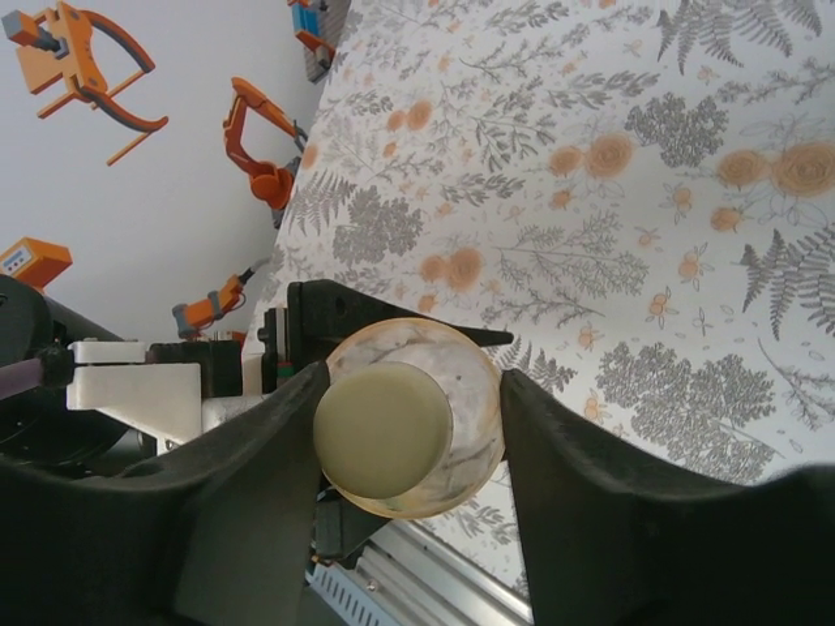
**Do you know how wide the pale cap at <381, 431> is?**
31 mm

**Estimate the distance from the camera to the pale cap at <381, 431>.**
111 mm

